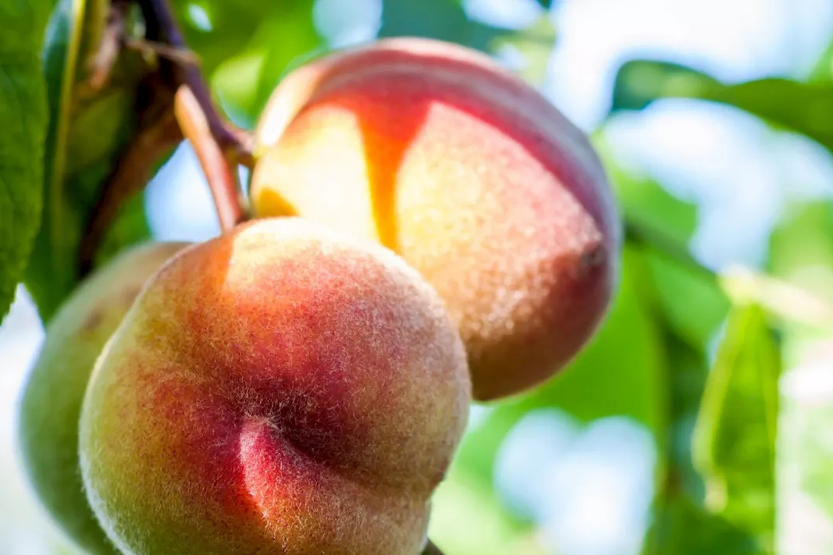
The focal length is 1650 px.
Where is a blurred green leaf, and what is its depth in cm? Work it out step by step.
Pixel: (741, 426)
Endpoints: (739, 526), (745, 308)
Apparent size = √((745 - 739)² + (526 - 308)²) = 218 px
Physical size ≈ 5.5 cm
Depth = focal length × physical size / apparent size = 1650 × 5.5 / 218 = 41.6 cm
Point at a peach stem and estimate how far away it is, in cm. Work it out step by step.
Pixel: (209, 157)
Endpoints: (180, 85), (236, 223)
Apparent size = √((236 - 180)² + (223 - 85)²) = 149 px
Physical size ≈ 2.8 cm
Depth = focal length × physical size / apparent size = 1650 × 2.8 / 149 = 31.0 cm
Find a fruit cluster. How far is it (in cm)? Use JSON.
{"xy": [325, 335], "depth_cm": 26.1}
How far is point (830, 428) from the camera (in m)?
0.415
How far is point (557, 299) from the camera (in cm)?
30.7
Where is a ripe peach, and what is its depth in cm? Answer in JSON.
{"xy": [275, 420], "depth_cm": 26.3}
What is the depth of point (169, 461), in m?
0.258
